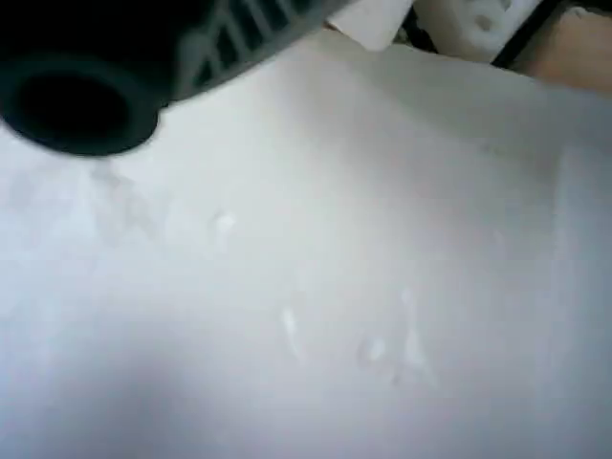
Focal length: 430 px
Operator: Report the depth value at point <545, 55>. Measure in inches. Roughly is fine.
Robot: about 7 inches
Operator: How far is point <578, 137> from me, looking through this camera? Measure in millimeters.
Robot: about 185 millimeters
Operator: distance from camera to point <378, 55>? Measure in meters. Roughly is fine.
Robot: about 0.18 meters
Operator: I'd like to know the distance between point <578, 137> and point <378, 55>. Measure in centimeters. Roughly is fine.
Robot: about 9 centimeters
